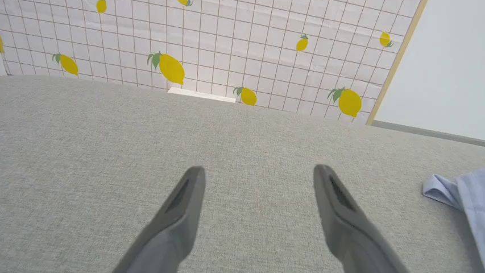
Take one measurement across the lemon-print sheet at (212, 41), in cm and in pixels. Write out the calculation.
Real span ≈ 119.7 cm
Endpoints: (1, 41), (401, 41)
Span in pixels = 401 − 1 = 400 px
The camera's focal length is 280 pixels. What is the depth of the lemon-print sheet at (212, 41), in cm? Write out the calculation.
Distance = focal length × real span / span in pixels = 280 × 119.7 / 400 = 83.8 cm
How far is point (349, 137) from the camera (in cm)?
36.3
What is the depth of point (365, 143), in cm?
35.4
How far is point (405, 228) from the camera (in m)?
0.235
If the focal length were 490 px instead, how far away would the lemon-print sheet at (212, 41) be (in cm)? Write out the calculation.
Distance = focal length × real span / span in pixels = 490 × 119.7 / 400 = 146.6 cm
